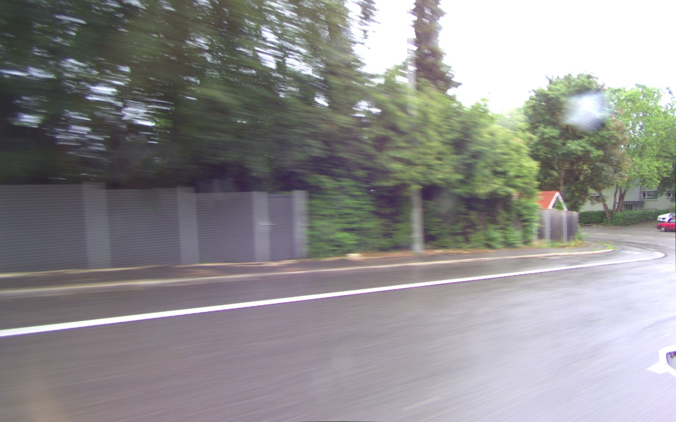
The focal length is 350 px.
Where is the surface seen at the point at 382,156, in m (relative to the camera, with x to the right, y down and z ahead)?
(1.22, -1.59, 9.99)

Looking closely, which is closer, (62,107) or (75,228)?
(62,107)

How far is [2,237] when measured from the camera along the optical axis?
675cm

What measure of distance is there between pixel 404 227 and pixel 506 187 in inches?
185

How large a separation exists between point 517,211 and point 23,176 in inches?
695

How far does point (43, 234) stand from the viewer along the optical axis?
23.0 feet

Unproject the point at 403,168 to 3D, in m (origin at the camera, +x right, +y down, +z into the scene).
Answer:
(1.92, -1.32, 10.54)

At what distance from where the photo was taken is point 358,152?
1036 cm

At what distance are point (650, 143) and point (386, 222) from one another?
40084 millimetres

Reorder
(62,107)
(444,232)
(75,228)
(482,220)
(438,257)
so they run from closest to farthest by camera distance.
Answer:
(62,107) → (75,228) → (438,257) → (444,232) → (482,220)

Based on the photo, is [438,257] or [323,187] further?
[438,257]

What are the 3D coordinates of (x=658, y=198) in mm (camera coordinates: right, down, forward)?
(46054, -2171, 50259)

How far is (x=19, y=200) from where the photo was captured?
268 inches

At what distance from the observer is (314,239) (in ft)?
32.7

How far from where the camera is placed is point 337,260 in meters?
10.2

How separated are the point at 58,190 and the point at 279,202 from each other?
15.8ft

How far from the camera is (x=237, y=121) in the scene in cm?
731

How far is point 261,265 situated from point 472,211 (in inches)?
359

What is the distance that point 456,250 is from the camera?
12.2 metres

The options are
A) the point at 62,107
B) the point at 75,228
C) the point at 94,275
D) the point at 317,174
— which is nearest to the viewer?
the point at 62,107

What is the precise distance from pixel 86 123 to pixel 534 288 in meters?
11.0

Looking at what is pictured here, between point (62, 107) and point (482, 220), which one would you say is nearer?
point (62, 107)

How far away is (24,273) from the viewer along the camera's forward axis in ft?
21.2
